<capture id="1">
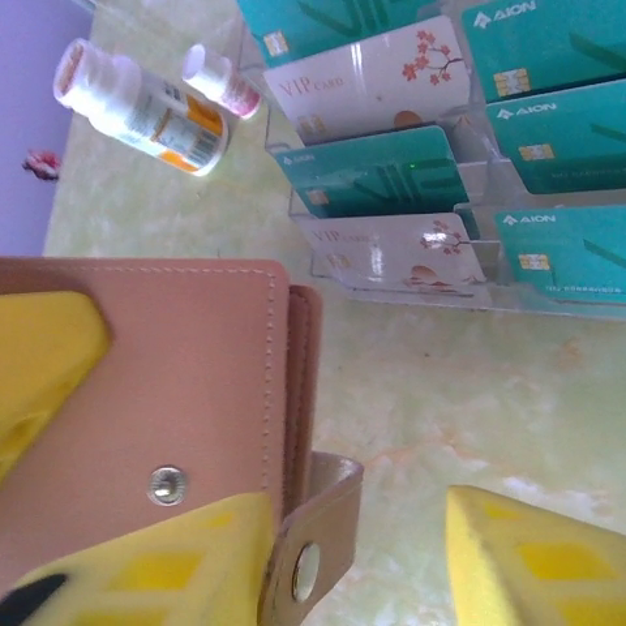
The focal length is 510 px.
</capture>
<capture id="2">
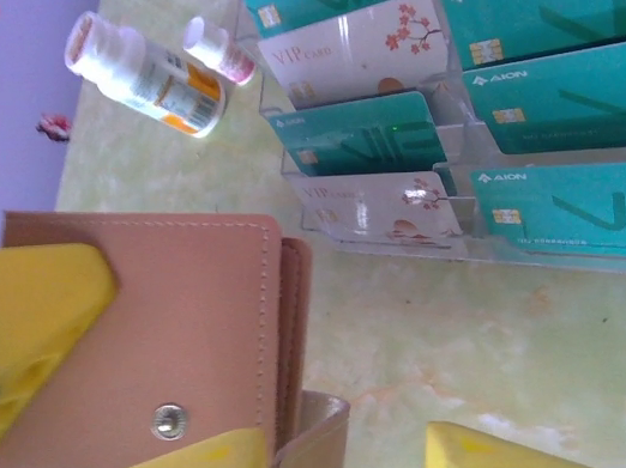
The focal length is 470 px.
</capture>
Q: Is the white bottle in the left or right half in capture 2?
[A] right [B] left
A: B
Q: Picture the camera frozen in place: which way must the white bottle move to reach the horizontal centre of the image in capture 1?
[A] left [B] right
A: B
